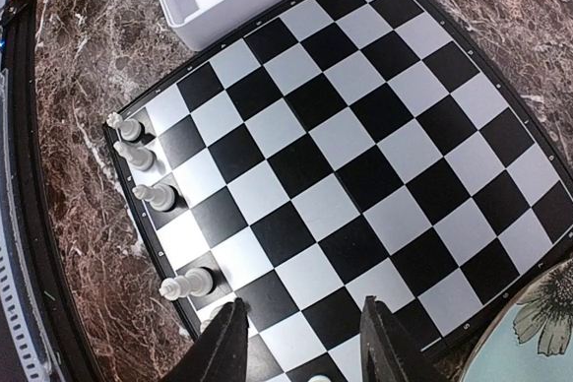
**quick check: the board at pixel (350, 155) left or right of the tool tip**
right

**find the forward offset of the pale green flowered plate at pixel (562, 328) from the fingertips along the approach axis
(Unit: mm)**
31

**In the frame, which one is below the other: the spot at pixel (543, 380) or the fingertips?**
the spot at pixel (543, 380)

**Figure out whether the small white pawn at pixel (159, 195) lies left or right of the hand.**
left

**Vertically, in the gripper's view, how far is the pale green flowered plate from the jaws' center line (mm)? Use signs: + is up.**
-97

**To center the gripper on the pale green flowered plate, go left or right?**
right

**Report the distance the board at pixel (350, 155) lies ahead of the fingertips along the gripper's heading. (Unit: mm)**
128

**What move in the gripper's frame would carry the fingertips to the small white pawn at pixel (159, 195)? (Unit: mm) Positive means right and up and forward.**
-97, -34, 115

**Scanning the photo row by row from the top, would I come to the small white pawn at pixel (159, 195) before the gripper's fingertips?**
yes

